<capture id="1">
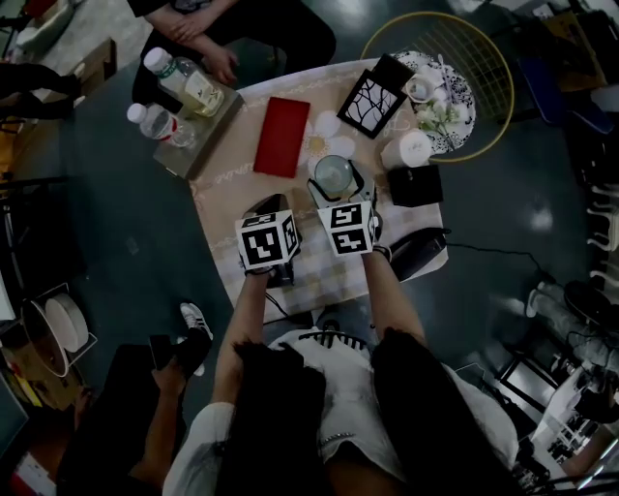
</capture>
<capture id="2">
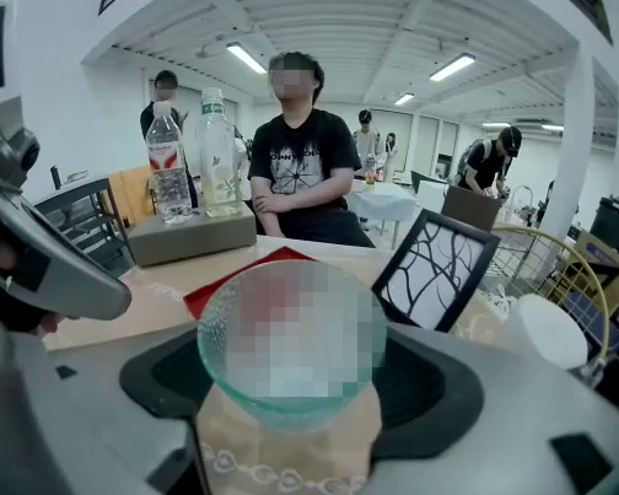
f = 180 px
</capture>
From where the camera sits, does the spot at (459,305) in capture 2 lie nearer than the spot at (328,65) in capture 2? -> yes
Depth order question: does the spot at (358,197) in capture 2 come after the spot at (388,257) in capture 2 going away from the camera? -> yes
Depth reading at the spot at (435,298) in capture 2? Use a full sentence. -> The range from the camera to the spot at (435,298) in capture 2 is 19.4 cm.
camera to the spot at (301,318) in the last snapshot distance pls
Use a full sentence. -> The photo places the spot at (301,318) in the last snapshot at a depth of 8.1 cm.
